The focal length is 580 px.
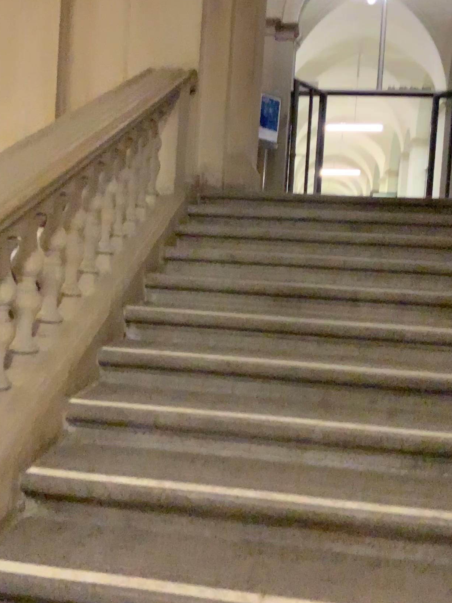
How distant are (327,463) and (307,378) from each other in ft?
1.59

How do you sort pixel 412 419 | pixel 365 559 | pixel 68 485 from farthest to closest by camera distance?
pixel 412 419 → pixel 68 485 → pixel 365 559

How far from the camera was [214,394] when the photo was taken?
2.43 meters

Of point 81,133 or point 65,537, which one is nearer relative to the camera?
point 65,537

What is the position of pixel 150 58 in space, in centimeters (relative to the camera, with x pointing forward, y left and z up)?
(425, 55, 179)

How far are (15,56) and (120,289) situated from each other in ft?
8.17

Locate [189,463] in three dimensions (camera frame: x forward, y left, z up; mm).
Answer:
(2125, 132, -584)

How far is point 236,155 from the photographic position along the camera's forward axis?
14.7 feet

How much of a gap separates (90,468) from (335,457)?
87cm

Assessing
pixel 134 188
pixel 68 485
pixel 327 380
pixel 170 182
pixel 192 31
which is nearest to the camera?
pixel 68 485

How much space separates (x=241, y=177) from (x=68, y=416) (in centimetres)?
273

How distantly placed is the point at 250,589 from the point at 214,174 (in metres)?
3.33

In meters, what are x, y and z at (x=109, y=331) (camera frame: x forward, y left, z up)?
(2.77, 0.55, -0.14)

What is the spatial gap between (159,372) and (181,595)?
1117 mm

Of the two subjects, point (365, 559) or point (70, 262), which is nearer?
point (365, 559)

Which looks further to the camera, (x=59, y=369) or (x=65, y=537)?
(x=59, y=369)

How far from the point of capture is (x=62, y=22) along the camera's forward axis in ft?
14.4

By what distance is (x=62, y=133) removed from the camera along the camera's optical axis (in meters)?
2.63

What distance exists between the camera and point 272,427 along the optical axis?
2.18 m

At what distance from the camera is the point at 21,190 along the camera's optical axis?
1946 mm

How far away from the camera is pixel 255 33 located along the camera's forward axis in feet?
14.8

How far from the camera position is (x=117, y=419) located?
226 cm

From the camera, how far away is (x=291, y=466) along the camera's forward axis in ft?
6.94
